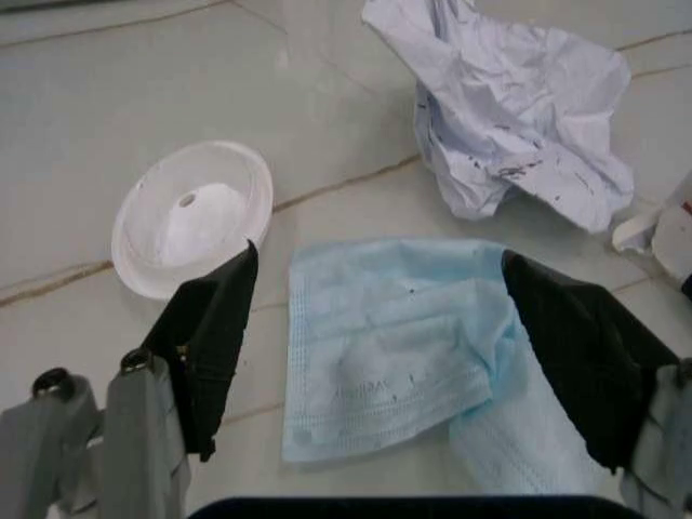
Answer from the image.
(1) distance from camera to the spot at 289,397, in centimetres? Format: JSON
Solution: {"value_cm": 15.6}
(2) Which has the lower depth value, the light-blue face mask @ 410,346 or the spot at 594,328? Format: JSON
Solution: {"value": "spot at 594,328"}
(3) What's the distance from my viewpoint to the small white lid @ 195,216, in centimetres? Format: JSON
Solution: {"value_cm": 21.4}
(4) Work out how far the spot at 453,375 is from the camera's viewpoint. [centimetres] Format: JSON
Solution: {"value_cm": 14.7}
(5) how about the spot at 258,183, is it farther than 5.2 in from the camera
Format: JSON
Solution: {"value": true}
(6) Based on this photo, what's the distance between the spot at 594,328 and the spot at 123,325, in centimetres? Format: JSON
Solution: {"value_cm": 20.7}
